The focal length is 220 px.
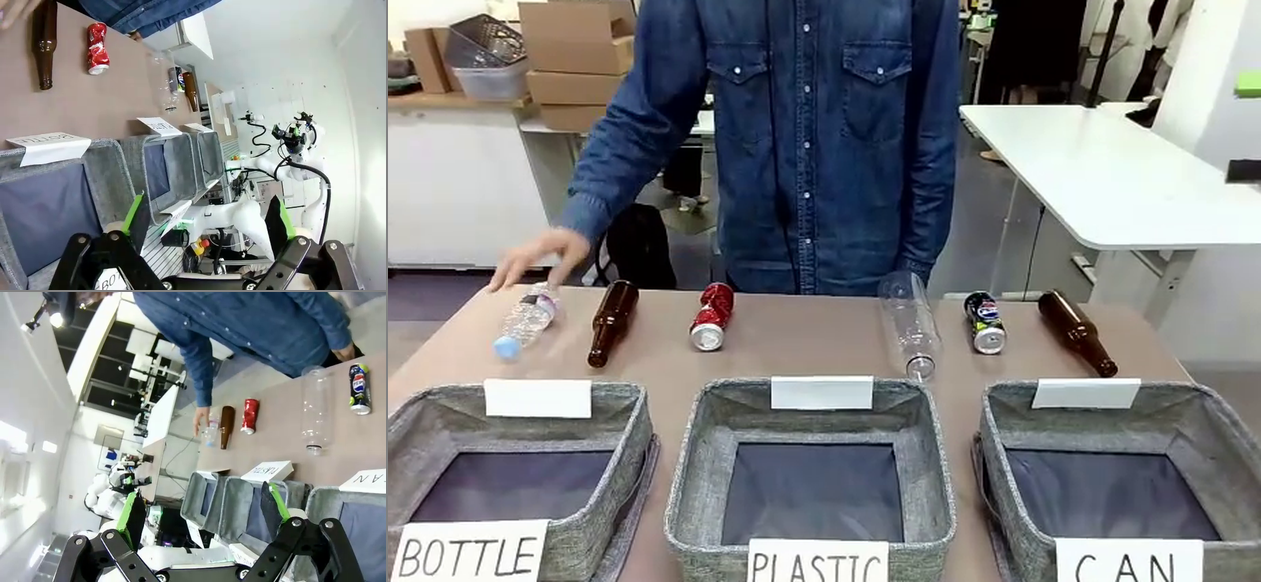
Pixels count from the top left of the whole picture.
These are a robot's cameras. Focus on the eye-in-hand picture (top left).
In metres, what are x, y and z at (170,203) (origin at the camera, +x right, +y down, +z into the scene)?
(-0.072, 0.174, 0.677)

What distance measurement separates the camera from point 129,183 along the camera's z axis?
0.419 metres

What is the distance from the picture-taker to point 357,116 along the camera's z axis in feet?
8.964

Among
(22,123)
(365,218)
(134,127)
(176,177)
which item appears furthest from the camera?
(365,218)

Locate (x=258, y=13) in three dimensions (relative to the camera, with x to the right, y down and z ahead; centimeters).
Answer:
(86.3, -178.1, 244.7)

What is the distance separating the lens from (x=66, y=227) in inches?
14.13

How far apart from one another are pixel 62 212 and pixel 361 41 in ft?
11.534

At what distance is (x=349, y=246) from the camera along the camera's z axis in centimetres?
304.8

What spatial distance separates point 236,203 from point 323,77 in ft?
10.297

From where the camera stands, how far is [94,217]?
1.402ft

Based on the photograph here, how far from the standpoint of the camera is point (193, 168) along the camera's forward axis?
745 millimetres

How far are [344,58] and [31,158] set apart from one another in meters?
3.940

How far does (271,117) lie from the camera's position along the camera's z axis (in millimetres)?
3468

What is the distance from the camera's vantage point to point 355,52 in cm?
238.5

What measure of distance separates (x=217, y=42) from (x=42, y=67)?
3333 mm

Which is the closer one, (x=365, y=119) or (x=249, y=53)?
(x=365, y=119)

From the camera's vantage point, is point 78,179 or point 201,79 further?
point 201,79
